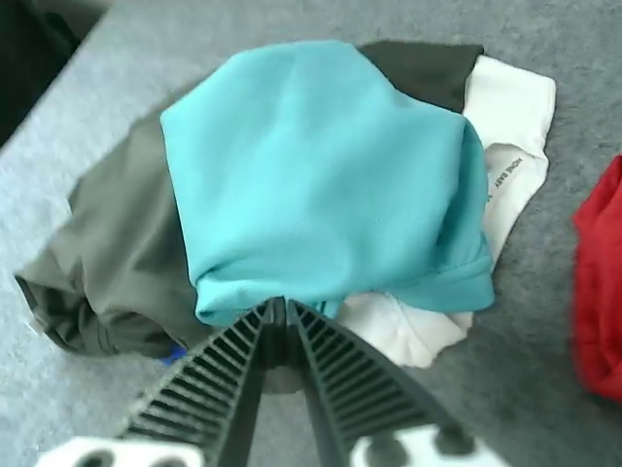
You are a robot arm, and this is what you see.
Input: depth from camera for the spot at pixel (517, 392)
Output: 229 millimetres.
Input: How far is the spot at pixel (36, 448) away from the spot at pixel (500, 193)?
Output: 332 millimetres.
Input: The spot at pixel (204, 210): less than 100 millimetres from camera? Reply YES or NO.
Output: NO.
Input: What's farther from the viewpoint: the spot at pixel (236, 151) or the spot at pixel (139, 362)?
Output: The spot at pixel (139, 362).
